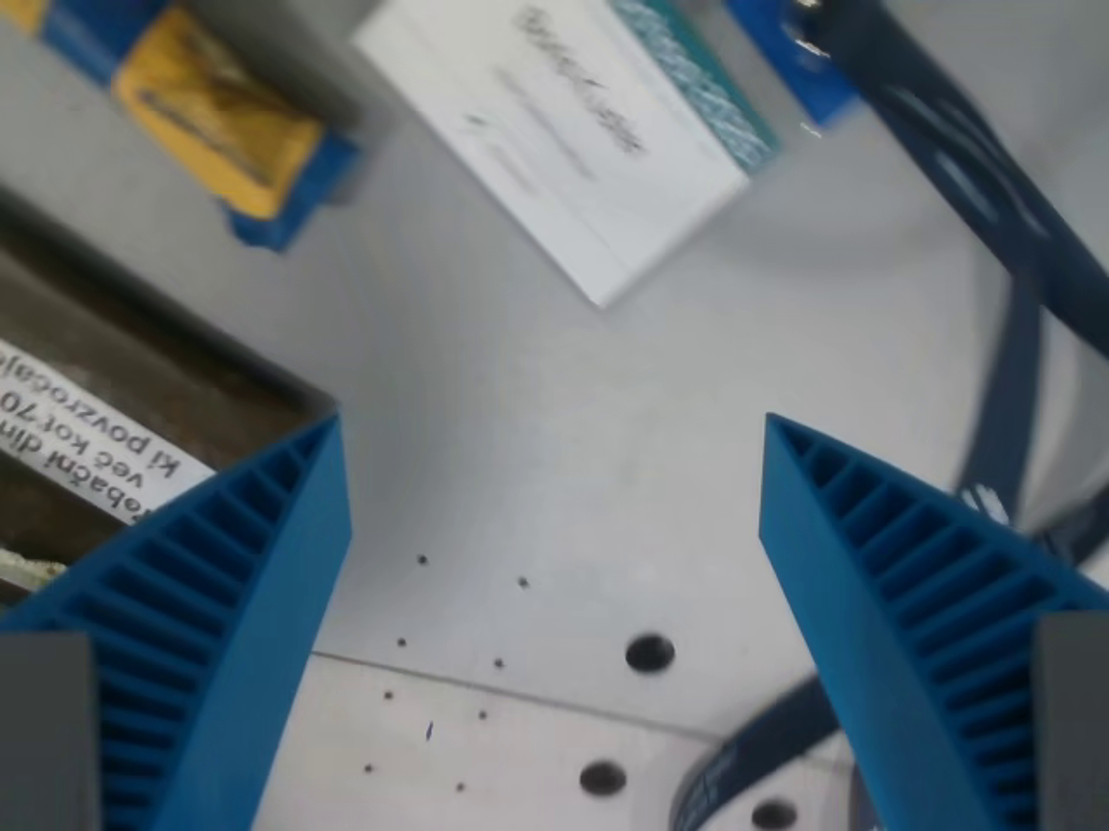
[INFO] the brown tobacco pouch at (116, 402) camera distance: 330 millimeters
